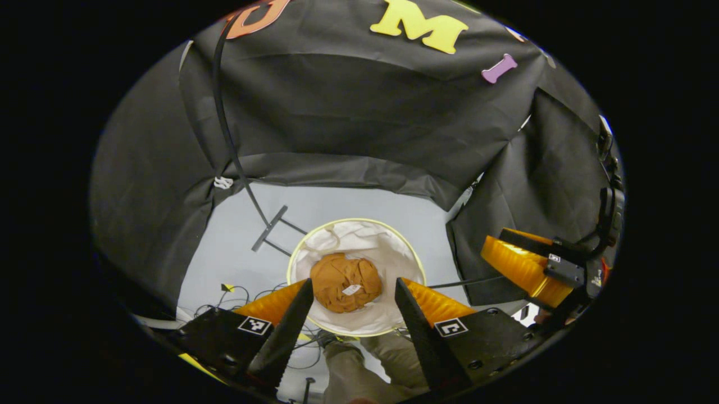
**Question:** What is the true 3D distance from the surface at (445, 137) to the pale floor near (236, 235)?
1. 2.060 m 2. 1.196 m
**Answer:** 2. 1.196 m

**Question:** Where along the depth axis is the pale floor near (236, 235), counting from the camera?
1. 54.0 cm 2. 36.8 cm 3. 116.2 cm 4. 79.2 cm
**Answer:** 4. 79.2 cm

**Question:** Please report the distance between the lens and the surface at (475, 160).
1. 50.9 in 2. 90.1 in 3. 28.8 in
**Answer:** 3. 28.8 in

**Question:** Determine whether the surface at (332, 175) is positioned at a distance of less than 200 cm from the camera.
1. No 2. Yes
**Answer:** 2. Yes

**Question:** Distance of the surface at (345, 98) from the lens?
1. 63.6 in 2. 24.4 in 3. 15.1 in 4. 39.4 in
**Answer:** 2. 24.4 in

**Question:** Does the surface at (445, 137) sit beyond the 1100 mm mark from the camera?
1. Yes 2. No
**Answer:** 2. No

